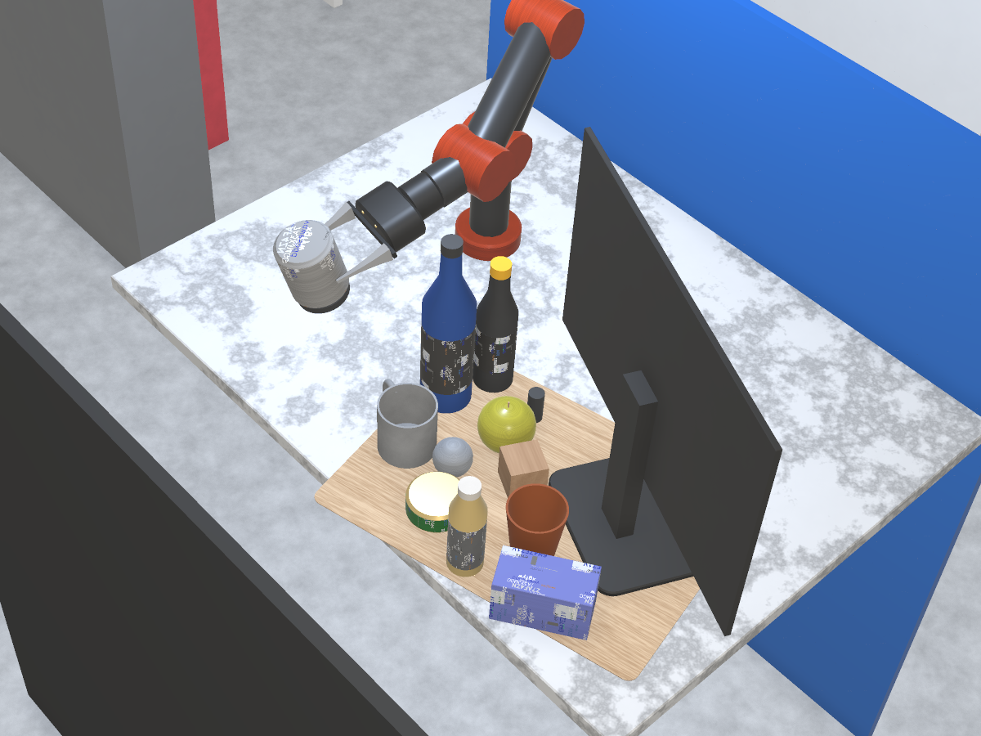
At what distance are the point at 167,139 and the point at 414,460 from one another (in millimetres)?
1555

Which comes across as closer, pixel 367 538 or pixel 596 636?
pixel 596 636

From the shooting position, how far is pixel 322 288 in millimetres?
2191

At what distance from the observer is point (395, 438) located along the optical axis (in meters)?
2.192

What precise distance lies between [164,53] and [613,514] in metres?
1.715

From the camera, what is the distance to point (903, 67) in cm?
324.1

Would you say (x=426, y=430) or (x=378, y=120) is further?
(x=378, y=120)

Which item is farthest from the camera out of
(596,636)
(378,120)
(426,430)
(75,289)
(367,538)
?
(378,120)

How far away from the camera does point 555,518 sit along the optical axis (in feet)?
6.936

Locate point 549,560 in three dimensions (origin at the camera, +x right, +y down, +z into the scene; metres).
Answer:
(0.076, 0.247, 2.043)

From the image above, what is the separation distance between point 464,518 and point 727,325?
644mm

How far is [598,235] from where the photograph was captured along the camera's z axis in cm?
205.5

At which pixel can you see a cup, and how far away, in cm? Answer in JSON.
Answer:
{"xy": [536, 516], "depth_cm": 213.2}

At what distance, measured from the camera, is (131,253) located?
3700 mm

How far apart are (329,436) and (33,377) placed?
0.466 m

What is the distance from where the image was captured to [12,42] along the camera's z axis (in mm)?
3621

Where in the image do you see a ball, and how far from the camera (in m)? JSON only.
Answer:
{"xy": [453, 456], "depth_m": 2.187}

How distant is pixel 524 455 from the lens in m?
2.189

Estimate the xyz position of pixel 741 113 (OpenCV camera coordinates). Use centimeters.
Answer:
(38.3, -38.8, 242.7)
